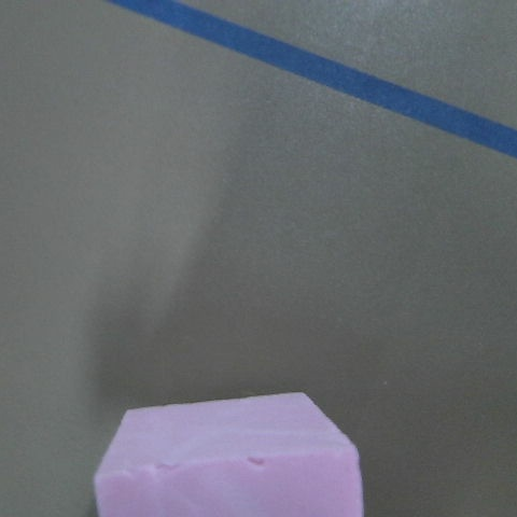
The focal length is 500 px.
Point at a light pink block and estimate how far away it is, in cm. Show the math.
Position in the image: (256, 457)
Edge pixels: (105, 455), (357, 455)
Span in the image = 357 - 105 = 252 px
Physical span ≈ 6.4 cm
Distance from the camera = focal length × physical span / span in the image = 500 × 6.4 / 252 = 12.7 cm
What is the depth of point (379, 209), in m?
0.189
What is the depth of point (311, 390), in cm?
18.7
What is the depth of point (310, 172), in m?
0.192
